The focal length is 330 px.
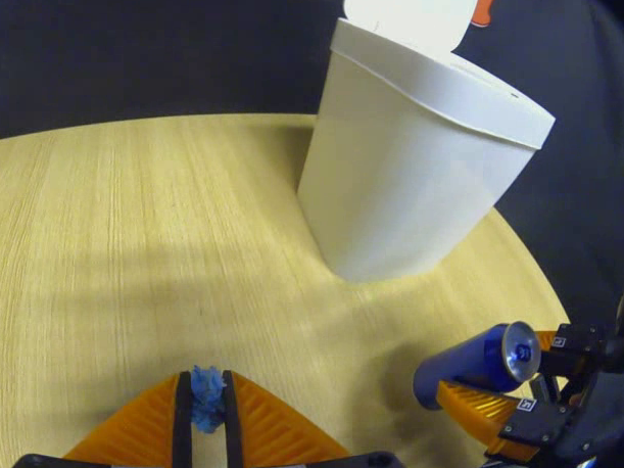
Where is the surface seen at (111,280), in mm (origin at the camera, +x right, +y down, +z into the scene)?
(-154, 42, 218)

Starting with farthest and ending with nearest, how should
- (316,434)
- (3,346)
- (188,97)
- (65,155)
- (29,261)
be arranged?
(188,97) → (65,155) → (29,261) → (3,346) → (316,434)

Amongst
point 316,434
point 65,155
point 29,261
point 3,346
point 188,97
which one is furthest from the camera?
point 188,97

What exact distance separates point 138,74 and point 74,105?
0.347ft

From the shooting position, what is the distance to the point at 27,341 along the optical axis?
155mm

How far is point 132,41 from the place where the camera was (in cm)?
31.1

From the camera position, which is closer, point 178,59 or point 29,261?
point 29,261

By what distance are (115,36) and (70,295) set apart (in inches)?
14.47

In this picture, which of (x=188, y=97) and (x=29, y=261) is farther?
(x=188, y=97)

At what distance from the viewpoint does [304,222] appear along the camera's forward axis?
33.1cm

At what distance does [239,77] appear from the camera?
1.361ft

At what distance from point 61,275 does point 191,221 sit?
0.132 metres

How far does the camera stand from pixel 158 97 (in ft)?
1.315

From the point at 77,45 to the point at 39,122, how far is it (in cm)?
14.2

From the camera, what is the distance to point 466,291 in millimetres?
343

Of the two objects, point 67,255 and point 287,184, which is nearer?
point 67,255

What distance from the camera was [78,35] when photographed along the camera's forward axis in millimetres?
257

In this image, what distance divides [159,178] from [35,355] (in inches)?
9.44

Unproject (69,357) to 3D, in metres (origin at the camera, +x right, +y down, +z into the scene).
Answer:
(-0.158, 0.099, 0.163)

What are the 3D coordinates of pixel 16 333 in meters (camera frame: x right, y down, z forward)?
(-0.207, 0.086, 0.155)

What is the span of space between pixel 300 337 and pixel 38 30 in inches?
18.89

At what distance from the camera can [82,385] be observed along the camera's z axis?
15.3cm

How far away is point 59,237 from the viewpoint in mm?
226
